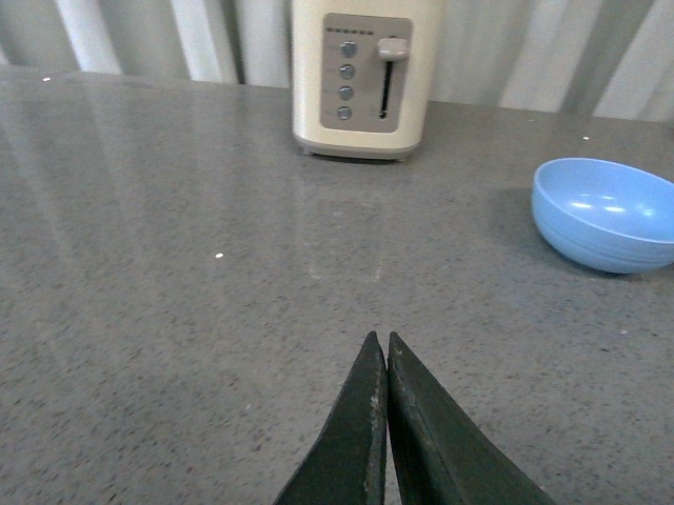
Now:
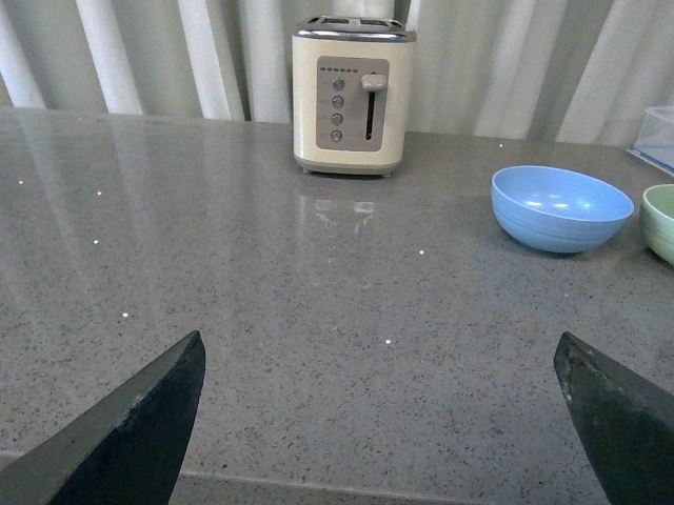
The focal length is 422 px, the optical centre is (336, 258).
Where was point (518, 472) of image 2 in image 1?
out of view
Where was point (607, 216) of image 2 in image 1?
[672, 226]
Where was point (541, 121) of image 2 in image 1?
[578, 91]
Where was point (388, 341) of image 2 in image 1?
hidden
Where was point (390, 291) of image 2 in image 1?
[409, 326]
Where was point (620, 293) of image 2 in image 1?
out of view
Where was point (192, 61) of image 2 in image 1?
[175, 11]
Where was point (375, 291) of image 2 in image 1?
[391, 326]
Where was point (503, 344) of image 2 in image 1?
[553, 409]
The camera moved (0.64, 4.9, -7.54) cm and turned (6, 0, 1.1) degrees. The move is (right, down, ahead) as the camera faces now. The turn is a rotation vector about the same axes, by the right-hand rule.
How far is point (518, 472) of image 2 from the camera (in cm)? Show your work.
In image 1: out of view, so can't triangulate
Depth ≈ 22.5 cm
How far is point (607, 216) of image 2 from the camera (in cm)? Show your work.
In image 1: (672, 226)
Lens distortion: small
With the camera's turn undone = (672, 226) rotated by (-6, 0, -1.1) degrees = (671, 264)
Shift in x = 671 − 607 = 64 px
Pixels from centre = 671 − 336 = 335 px
Depth = (focal length × move right − pixels from centre × move ahead) / shift = (422 × 0.64 − 335 × (-7.54)) / 64 = (270.08 − (-2525.9)) / 64 = 2795.98 / 64 = 43.7 cm
